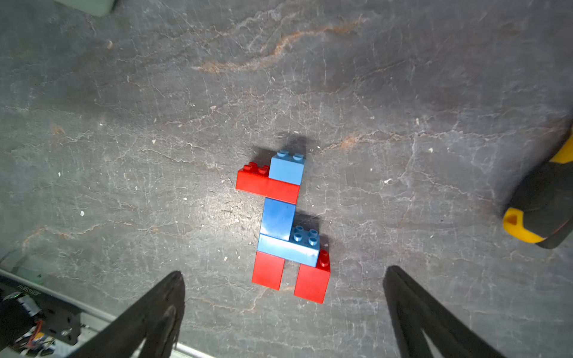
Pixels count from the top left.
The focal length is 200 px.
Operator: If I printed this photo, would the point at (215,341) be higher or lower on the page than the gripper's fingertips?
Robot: lower
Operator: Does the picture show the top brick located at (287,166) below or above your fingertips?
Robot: above
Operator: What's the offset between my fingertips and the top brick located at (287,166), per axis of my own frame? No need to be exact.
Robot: 0 cm right, 1 cm up, 11 cm forward
